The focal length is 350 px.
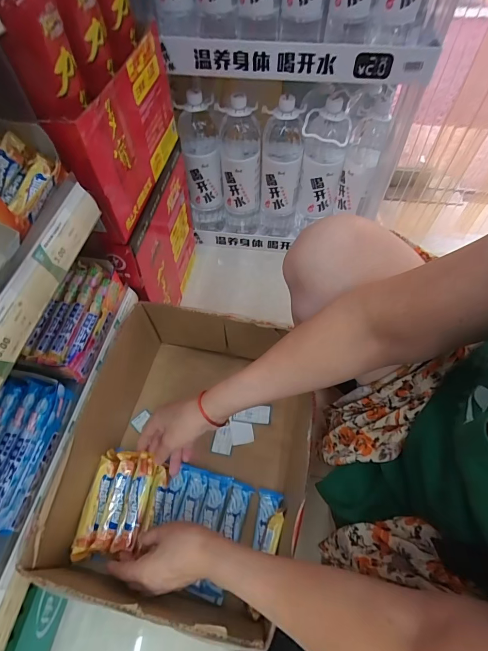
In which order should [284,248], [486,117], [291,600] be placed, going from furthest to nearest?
[284,248], [486,117], [291,600]

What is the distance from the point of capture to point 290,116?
693 millimetres

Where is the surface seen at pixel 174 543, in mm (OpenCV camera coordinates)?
(-74, 231, 375)

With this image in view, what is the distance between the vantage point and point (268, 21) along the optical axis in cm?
56.5

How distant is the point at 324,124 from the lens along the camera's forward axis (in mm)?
686

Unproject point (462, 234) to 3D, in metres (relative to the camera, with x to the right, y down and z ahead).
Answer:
(0.564, -0.237, 0.911)

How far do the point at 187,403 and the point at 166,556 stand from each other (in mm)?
160

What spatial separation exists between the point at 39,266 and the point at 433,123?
28.88 inches

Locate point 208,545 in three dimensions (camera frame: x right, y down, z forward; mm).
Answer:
(-36, 225, 360)

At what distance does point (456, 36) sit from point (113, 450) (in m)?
0.818

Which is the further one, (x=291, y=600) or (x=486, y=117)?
(x=486, y=117)

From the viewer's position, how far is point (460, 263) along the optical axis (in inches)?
10.28

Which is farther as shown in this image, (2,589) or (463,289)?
(2,589)

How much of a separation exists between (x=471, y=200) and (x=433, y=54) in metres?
0.365

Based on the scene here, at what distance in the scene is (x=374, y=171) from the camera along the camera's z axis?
2.434ft

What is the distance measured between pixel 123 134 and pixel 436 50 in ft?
1.641

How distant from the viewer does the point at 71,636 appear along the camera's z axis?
53.3 cm

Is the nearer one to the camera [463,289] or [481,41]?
[463,289]

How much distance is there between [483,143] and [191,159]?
0.580 meters

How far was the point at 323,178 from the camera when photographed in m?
0.762

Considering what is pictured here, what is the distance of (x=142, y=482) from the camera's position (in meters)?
0.487

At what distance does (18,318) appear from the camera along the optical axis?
31.9cm

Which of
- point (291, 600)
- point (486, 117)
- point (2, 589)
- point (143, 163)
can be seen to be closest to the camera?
point (291, 600)
